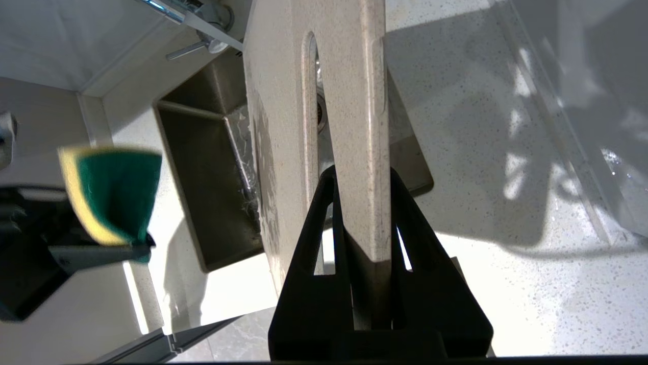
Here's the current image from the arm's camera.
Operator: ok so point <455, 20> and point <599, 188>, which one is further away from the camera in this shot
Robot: point <455, 20>
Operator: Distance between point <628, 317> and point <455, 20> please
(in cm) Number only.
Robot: 44.8
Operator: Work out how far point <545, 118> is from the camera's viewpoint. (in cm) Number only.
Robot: 42.1
